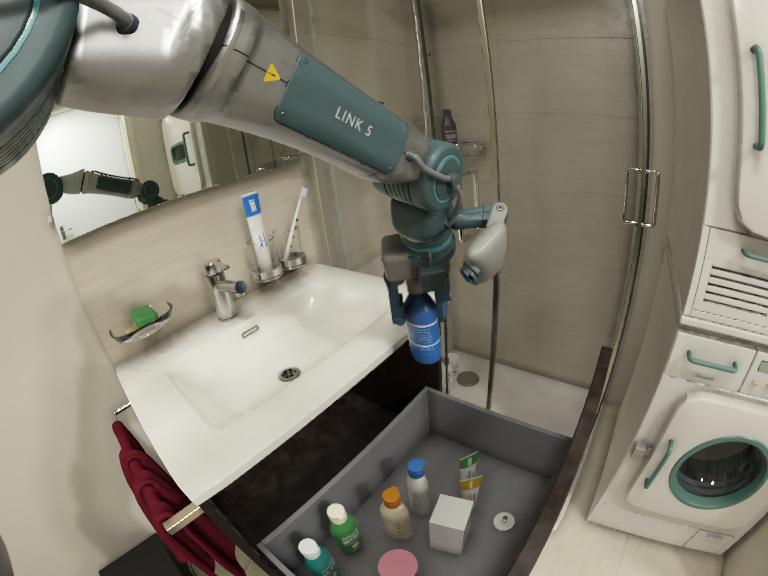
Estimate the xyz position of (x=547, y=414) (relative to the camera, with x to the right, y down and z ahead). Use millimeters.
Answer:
(733, 567, 1403)

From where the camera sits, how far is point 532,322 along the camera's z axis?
1.55 m

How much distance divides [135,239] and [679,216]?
1351 millimetres

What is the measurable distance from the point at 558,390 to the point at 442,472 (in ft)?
3.24

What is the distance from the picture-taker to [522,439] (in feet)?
2.42

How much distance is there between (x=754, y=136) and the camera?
315 mm

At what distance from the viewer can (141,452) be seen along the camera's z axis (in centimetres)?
49.9

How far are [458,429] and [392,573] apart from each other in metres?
0.42

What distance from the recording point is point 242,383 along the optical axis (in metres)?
0.69

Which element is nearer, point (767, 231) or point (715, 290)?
point (767, 231)

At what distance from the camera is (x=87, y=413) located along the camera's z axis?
0.56m

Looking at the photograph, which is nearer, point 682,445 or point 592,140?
point 682,445

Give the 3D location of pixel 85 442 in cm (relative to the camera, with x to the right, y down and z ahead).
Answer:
(-69.2, 35.8, 55.8)

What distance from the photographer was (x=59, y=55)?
2.66 inches

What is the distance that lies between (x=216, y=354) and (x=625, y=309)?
1003 millimetres

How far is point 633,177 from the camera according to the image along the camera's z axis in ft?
3.33

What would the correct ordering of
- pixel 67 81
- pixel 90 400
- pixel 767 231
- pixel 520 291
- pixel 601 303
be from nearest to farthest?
pixel 67 81 → pixel 767 231 → pixel 90 400 → pixel 601 303 → pixel 520 291

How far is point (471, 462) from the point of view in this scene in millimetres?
707

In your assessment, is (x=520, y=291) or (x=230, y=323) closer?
(x=230, y=323)

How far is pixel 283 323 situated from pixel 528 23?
1341mm

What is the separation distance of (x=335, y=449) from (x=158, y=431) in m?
0.59

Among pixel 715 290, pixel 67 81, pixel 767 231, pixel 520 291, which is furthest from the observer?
pixel 520 291

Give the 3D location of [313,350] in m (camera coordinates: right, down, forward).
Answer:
(-0.159, 0.141, 0.779)
